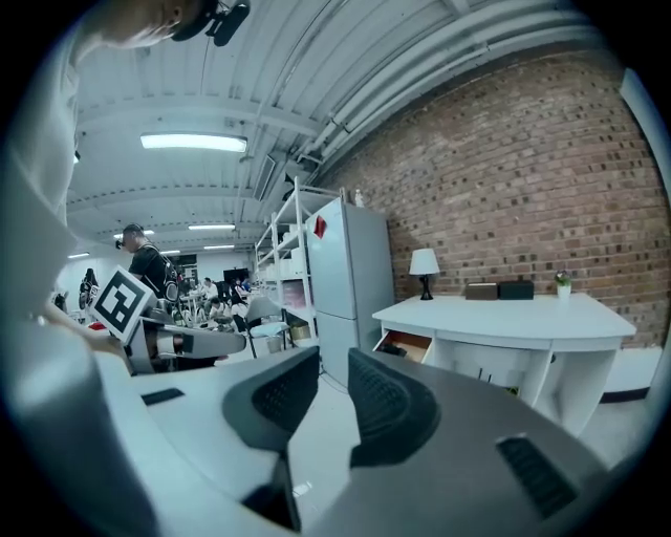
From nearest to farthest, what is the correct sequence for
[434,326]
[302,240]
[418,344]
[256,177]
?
[434,326] → [418,344] → [302,240] → [256,177]

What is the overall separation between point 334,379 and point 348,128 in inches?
100.08

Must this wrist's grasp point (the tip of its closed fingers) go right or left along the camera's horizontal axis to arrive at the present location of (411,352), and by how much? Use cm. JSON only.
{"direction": "right", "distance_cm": 42.9}

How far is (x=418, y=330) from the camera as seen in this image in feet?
2.375

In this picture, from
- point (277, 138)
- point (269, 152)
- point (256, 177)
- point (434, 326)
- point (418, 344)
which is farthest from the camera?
point (256, 177)

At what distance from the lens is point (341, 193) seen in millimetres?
1827

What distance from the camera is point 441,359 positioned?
725 millimetres

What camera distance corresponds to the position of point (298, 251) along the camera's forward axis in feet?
5.156

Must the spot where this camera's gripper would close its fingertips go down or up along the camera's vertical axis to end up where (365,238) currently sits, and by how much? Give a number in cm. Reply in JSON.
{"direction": "up", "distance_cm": 27.7}

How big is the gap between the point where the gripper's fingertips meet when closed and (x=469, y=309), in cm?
95.9

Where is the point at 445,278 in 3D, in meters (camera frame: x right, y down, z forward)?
(0.818, 0.079, 1.075)

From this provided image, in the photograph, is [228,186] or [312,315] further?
[228,186]

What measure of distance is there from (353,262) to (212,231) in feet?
14.875

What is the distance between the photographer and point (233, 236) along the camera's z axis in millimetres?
4001

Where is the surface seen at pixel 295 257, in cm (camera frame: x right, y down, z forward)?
(-45.3, -11.3, 165.2)

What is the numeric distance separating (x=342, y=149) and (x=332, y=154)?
192mm

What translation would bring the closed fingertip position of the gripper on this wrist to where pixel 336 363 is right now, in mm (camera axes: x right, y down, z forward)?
(-8, 766, 1137)

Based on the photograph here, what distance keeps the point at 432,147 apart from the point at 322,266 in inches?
53.79

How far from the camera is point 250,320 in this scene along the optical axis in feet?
5.732

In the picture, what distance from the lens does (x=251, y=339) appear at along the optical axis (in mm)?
1548

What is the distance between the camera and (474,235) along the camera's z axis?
88.1cm

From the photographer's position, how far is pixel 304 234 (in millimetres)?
1485

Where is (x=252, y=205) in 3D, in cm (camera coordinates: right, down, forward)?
(-210.9, -155.7, 348.6)

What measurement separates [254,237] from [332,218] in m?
3.992

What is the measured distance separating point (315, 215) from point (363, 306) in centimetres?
83.3

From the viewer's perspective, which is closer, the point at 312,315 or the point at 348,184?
the point at 312,315

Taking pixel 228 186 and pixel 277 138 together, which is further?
pixel 228 186
